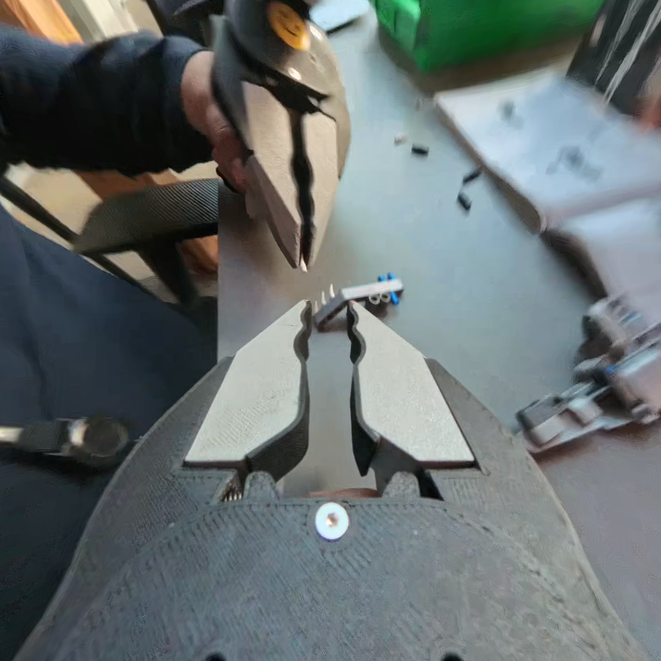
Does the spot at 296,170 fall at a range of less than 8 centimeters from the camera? no
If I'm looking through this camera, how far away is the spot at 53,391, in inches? roughly 6 inches
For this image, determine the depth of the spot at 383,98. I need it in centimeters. roughly 31 centimeters
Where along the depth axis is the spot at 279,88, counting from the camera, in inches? roughly 7 inches
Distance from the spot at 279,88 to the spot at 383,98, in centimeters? roughly 20 centimeters
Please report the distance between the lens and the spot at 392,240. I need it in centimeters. roughly 22 centimeters
